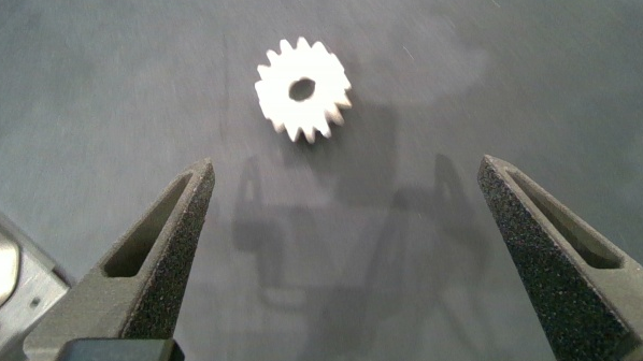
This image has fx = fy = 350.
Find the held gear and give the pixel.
no held gear visible
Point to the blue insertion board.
blue insertion board not visible
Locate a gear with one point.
x=303, y=90
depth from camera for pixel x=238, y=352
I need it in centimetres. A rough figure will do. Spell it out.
twenty-two centimetres
